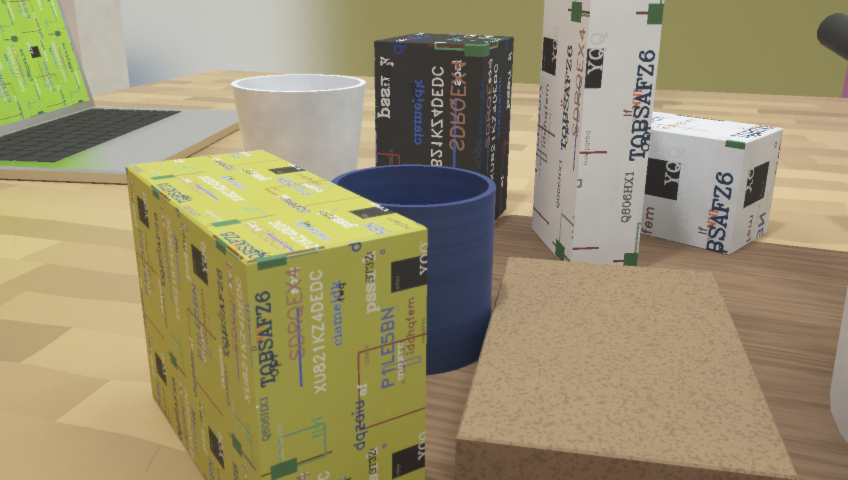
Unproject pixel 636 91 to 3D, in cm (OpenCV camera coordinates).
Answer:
(11.7, -8.1, 42.5)

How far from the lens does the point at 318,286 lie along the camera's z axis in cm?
20.6

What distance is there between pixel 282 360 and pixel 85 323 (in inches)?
8.81

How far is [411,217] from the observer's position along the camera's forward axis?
1.034 feet

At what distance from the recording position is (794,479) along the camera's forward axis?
23.6 cm

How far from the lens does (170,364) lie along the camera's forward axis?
11.09 inches

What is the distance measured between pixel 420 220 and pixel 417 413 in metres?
0.099

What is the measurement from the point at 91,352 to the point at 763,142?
0.406m

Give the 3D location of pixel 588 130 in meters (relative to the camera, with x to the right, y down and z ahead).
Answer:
(0.091, -0.061, 0.428)

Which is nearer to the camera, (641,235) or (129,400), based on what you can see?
(129,400)

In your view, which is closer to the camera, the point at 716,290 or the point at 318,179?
the point at 318,179

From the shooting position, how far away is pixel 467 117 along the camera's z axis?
491mm

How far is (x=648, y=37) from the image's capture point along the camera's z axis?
416mm

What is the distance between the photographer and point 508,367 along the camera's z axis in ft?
0.983

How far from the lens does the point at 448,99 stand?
0.491 m

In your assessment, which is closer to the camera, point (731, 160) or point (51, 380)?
point (51, 380)

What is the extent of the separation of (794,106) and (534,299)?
862 millimetres

